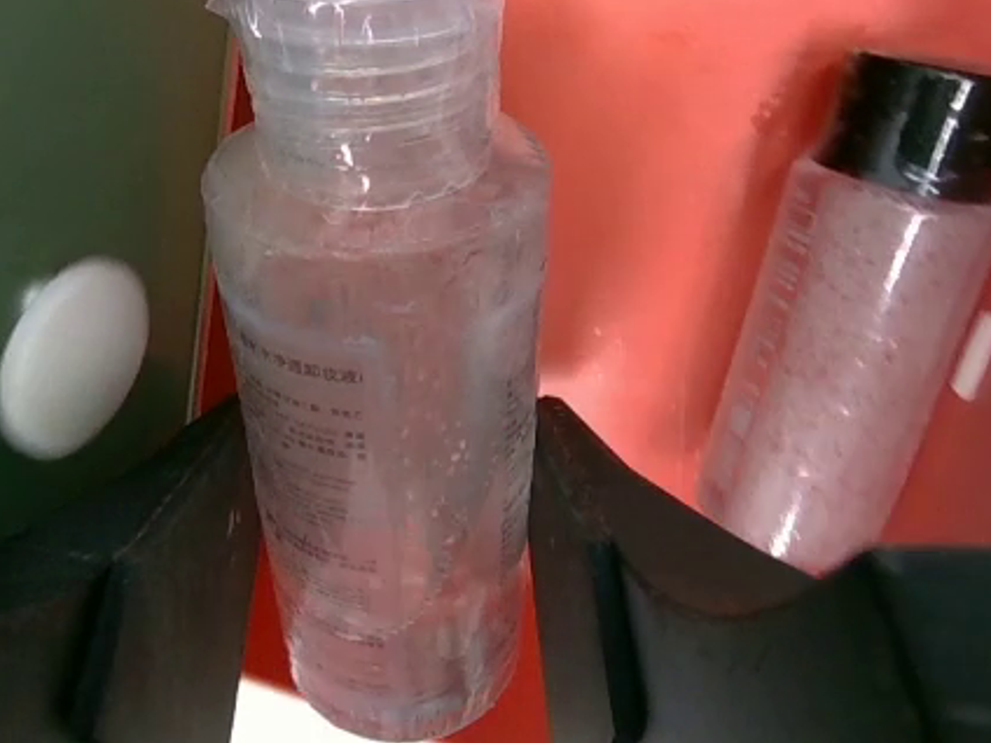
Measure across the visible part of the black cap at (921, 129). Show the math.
Real span ≈ 2.0 cm
Edge pixels: (910, 193), (934, 65)
Apparent span = √((934 − 910)² + (193 − 65)²) = 130 px
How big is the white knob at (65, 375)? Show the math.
Real span ≈ 2.3 cm
Edge pixels: (38, 458), (104, 258)
Apparent span = √((104 − 38)² + (458 − 258)²) = 211 px
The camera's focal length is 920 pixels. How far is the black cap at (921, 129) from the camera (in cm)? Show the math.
Depth = focal length × real span ÷ apparent span = 920 × 2.0 ÷ 130 = 14.2 cm
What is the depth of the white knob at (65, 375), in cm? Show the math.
Depth = focal length × real span ÷ apparent span = 920 × 2.3 ÷ 211 = 10.0 cm
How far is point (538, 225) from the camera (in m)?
0.11
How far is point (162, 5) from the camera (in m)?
0.10
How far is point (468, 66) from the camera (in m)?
0.10
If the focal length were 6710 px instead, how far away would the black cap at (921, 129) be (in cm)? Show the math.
Depth = focal length × real span ÷ apparent span = 6710 × 2.0 ÷ 130 = 103.2 cm
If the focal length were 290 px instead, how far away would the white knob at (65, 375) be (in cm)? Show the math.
Depth = focal length × real span ÷ apparent span = 290 × 2.3 ÷ 211 = 3.2 cm
